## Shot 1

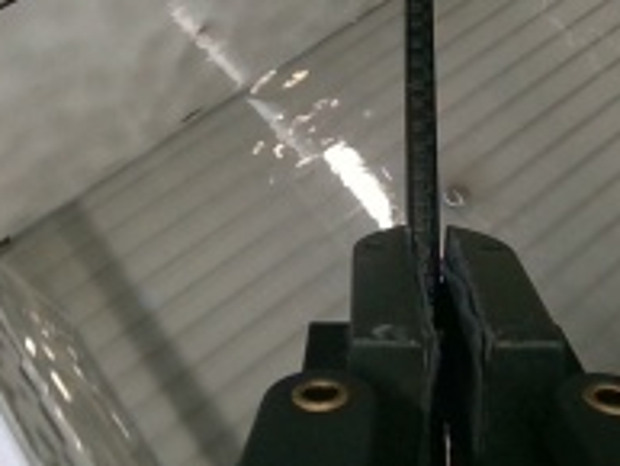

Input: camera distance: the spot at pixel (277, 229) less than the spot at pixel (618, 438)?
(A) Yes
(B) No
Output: B
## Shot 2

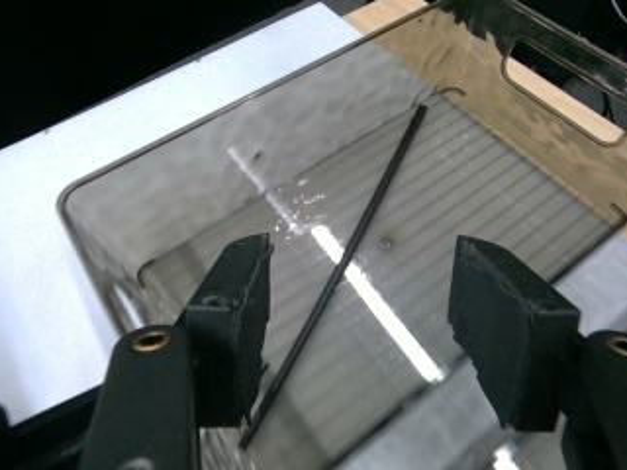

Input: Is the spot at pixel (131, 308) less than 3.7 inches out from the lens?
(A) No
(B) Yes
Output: A
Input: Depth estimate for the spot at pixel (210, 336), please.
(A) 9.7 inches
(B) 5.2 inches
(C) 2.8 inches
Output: C
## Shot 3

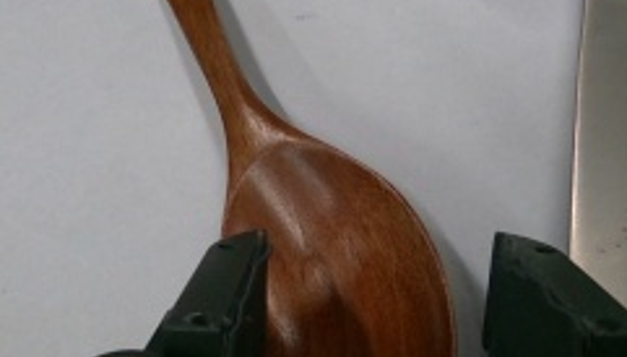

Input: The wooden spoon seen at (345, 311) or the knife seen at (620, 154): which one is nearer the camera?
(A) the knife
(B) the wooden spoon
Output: B
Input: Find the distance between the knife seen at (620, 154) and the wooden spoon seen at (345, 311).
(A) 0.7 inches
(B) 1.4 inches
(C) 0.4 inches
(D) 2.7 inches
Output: D
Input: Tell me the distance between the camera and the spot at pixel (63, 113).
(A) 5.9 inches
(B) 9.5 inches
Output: A
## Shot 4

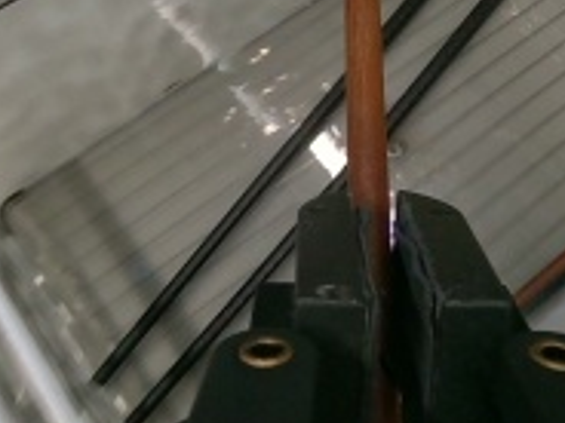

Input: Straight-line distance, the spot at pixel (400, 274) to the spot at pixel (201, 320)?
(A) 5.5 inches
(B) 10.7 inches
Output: A
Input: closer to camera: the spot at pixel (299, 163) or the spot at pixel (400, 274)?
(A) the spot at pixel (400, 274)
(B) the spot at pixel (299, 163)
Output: A
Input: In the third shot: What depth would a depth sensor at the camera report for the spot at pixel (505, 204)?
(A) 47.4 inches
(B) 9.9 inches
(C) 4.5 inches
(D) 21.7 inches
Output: C
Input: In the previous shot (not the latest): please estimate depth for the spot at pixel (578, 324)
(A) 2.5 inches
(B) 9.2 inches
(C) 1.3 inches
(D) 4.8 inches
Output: A
